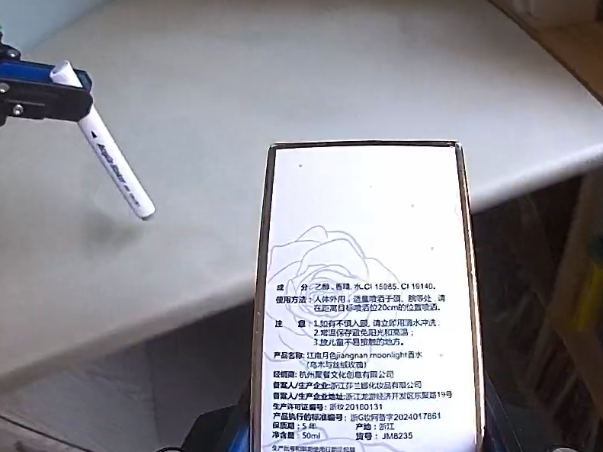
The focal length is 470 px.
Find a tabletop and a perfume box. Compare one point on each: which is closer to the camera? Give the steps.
Tabletop: pixel (286, 65), depth ≈ 38.1 cm
Perfume box: pixel (367, 371), depth ≈ 9.1 cm
Comparison: 9.1 < 38.1
Closer: perfume box
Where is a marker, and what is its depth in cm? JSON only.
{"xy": [114, 161], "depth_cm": 23.5}
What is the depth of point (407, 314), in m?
0.09
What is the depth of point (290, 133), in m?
0.33
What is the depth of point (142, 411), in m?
0.98
